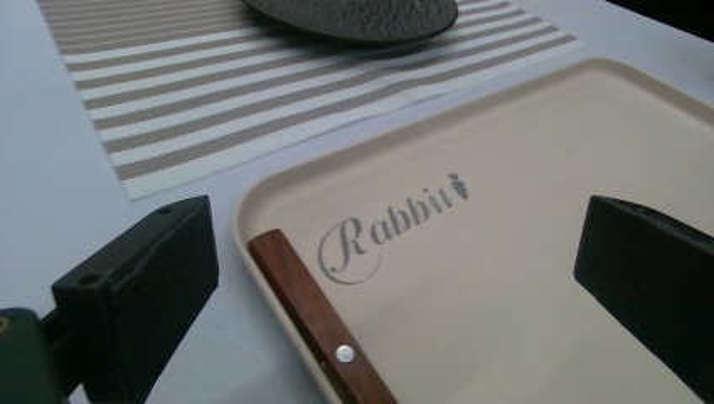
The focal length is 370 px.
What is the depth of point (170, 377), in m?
0.127
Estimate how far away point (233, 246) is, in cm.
16.6
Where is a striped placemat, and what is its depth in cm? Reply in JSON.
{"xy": [209, 88], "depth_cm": 24.4}
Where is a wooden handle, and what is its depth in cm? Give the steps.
Pixel: (361, 388)
Endpoints: (302, 335), (336, 313)
Span in pixels = √((336 − 302)² + (335 − 313)²) = 40 px
True span ≈ 1.4 cm
Depth = focal length × true span ÷ span in pixels = 370 × 1.4 ÷ 40 = 12.9 cm
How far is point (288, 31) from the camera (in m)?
0.314
